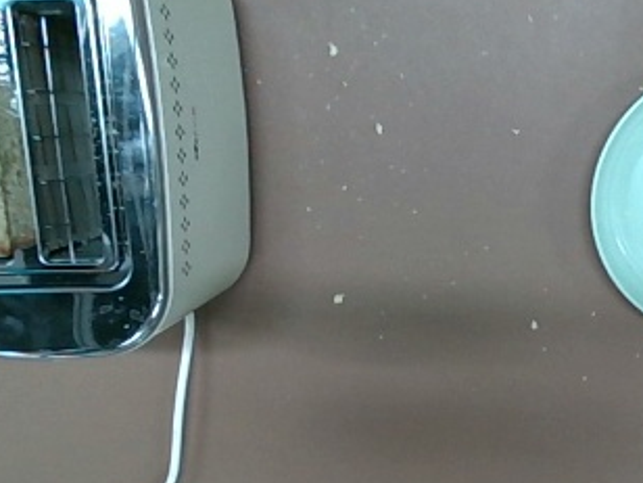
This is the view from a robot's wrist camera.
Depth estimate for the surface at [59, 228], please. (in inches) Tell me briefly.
The distance between the lens and the surface at [59, 228] is 20 inches.
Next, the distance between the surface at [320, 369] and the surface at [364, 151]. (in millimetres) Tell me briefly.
A string stretched from the surface at [320, 369] to the surface at [364, 151] would measure 174 millimetres.
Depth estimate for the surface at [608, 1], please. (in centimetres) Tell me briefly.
The camera sees the surface at [608, 1] at a depth of 56 centimetres.
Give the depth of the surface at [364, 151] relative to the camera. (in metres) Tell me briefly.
The depth of the surface at [364, 151] is 0.61 metres.
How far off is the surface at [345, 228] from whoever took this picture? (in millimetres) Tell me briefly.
The camera sees the surface at [345, 228] at a depth of 621 millimetres.
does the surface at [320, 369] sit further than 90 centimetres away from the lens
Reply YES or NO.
NO
